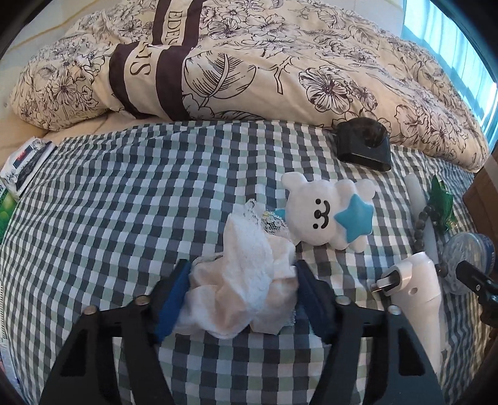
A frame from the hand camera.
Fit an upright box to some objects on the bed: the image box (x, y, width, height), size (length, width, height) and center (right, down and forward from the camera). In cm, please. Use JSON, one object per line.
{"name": "white bear toy", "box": [281, 172, 95, 81], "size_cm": [6.7, 4.3, 4.6], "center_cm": [5.2, 0.8, 12.5]}

